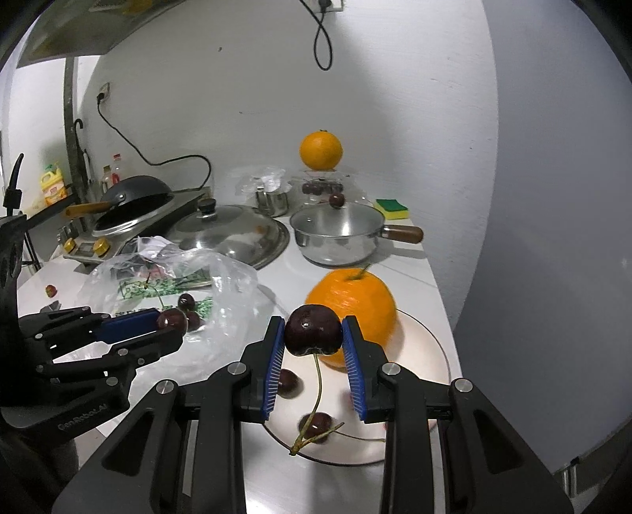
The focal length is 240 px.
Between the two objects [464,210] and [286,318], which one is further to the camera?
[464,210]

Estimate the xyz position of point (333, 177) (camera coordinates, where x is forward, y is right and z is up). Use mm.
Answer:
(526, 48, 184)

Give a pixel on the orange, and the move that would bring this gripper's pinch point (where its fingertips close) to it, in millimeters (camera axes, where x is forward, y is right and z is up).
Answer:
(356, 301), offset (65, 34, 3)

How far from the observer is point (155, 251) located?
352 millimetres

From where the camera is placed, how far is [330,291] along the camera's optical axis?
20.6 centimetres

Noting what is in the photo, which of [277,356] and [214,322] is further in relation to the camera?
[214,322]

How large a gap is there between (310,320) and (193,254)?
279 mm

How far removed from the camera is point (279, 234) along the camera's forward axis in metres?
0.511

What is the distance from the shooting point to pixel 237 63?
52.0cm

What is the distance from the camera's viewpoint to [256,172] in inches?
27.18

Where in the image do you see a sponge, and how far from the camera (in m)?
(390, 208), 0.587 m

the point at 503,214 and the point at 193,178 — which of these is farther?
the point at 193,178

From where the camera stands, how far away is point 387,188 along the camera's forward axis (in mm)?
636

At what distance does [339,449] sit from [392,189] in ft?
2.061

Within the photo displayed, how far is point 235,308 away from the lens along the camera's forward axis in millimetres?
253

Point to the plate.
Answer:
[427,356]

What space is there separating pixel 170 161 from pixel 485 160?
101.8 centimetres

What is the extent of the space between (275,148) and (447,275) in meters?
0.671

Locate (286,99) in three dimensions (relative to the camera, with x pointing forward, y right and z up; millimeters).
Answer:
(564, -72, 439)

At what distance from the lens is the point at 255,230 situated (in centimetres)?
46.1
